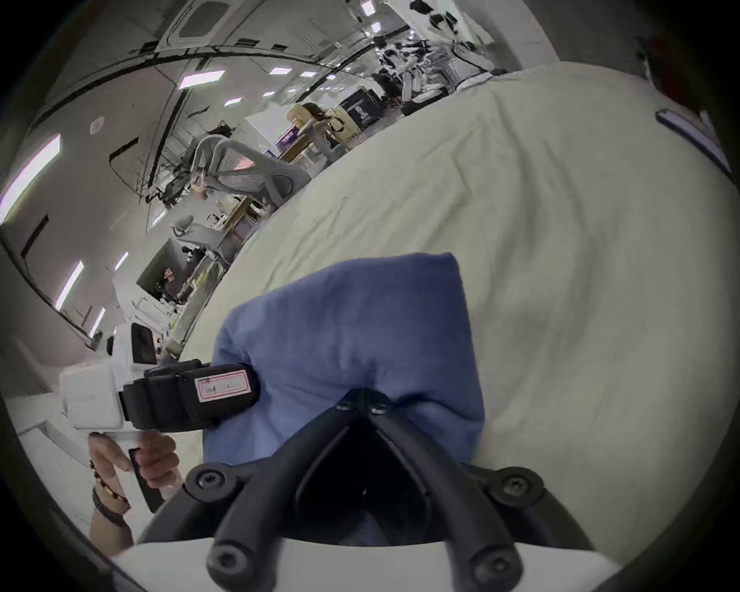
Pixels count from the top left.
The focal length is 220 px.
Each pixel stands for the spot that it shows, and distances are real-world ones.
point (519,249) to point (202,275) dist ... 2.350 metres
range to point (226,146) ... 0.682 metres
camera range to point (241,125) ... 4.349 metres
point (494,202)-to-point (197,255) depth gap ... 2.481 metres
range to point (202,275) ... 1.711 metres
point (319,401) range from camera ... 0.117 metres
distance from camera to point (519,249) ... 0.115 metres
